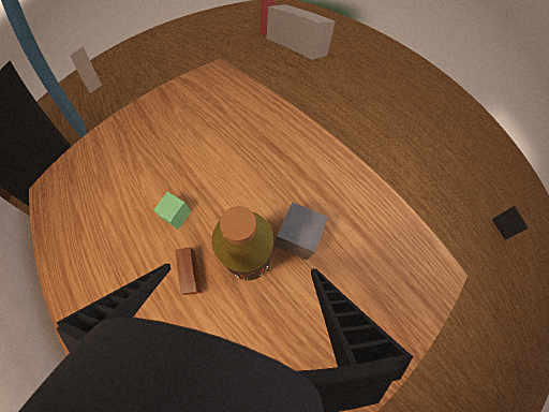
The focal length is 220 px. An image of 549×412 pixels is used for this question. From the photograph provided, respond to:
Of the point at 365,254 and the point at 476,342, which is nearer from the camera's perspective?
the point at 365,254

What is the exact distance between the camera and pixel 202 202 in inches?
13.89

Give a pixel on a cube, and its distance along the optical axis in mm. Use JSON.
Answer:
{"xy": [300, 231], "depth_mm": 285}

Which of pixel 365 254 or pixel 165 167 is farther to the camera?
pixel 165 167

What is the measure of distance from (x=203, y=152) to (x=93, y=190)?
257 mm

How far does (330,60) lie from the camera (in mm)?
2064

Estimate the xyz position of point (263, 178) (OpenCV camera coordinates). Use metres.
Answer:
(-0.020, -0.048, 0.379)

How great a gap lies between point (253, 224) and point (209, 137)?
0.998 ft

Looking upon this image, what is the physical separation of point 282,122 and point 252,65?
1920mm

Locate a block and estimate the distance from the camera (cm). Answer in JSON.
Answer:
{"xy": [188, 271], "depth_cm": 27.6}

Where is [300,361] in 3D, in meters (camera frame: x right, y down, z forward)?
(0.038, 0.222, 0.257)

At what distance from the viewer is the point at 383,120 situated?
165.5 cm

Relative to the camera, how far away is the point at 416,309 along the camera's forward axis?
0.291 meters

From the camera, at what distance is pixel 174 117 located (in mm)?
438

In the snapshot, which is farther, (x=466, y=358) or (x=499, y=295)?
(x=499, y=295)

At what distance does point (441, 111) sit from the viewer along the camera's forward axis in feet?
6.247

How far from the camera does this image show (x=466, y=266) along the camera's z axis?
44.31 inches

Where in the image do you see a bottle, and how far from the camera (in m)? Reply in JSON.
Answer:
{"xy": [239, 233], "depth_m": 0.173}

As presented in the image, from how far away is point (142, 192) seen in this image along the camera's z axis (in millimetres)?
353

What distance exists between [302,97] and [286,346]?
6.002ft
